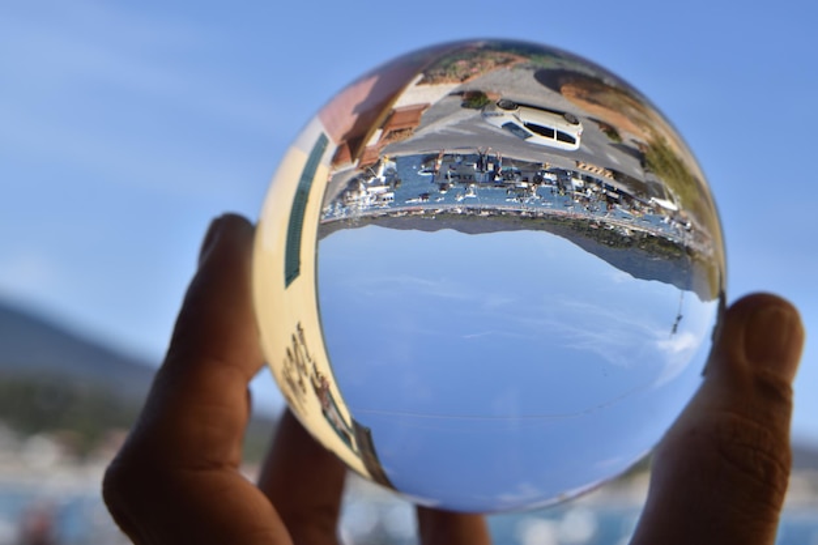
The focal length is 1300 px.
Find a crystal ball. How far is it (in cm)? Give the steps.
Position in the image: (489, 276)
Opposite edges: (387, 484), (591, 64)
Span in pixels = sqrt((591 - 387)^2 + (484 - 64)^2) = 467 px
Physical span: about 8.4 cm
Depth = focal length * physical span / span in pixels = 1300 * 8.4 / 467 = 23.4 cm
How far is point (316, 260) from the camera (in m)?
0.236
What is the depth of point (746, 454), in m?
0.262
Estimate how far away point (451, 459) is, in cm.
24.3
